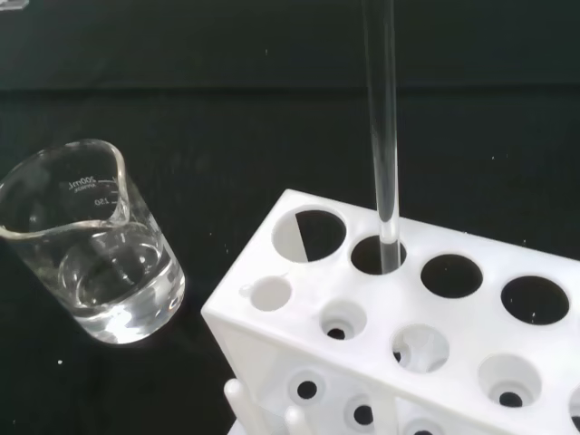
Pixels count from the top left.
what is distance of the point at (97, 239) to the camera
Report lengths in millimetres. 267 mm
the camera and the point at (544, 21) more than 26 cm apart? yep
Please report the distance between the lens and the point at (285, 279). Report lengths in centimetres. 21.5 cm
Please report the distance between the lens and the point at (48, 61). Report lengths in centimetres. 57.0 cm
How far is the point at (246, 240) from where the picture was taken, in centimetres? 35.3 cm
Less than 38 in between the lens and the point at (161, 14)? yep
